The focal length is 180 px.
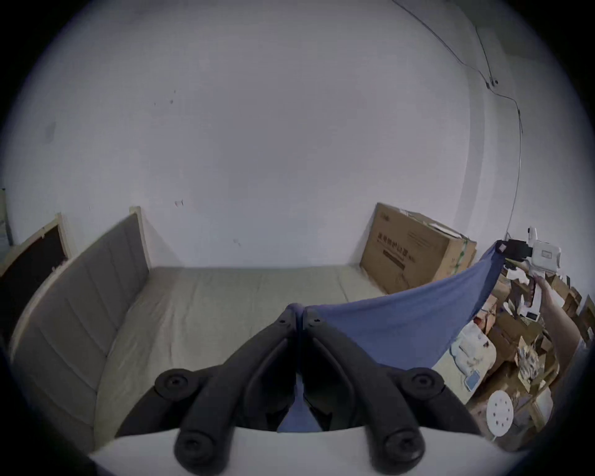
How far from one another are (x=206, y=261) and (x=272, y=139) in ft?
2.60

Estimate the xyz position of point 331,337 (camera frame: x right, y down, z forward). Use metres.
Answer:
(0.016, 0.048, 0.076)

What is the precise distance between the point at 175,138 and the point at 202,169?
23.1 cm

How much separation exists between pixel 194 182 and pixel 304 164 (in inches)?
23.27

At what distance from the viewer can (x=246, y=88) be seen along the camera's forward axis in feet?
2.11

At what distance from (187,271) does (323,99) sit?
1.25 meters

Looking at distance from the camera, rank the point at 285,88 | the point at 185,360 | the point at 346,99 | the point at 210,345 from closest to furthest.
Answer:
the point at 185,360 → the point at 210,345 → the point at 285,88 → the point at 346,99

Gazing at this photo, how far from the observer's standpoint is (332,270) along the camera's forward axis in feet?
3.92

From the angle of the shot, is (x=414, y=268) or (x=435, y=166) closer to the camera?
(x=414, y=268)

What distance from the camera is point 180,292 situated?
2.438 feet

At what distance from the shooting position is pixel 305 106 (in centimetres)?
76.4

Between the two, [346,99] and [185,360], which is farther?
[346,99]

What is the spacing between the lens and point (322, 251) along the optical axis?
1.18m

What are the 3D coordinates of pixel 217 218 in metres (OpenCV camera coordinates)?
(-0.437, -0.110, 0.893)

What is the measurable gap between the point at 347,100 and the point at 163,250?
1398 mm

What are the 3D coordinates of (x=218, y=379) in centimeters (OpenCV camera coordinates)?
(-2.9, 5.1, 4.6)

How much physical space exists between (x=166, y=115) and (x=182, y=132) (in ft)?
0.48

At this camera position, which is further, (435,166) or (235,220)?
(435,166)

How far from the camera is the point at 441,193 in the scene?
1.29m

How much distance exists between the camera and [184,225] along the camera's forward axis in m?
0.85

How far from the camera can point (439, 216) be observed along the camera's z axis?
55.28 inches

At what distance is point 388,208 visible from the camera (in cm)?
107.2

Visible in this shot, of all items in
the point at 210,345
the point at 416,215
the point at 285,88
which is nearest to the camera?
the point at 210,345
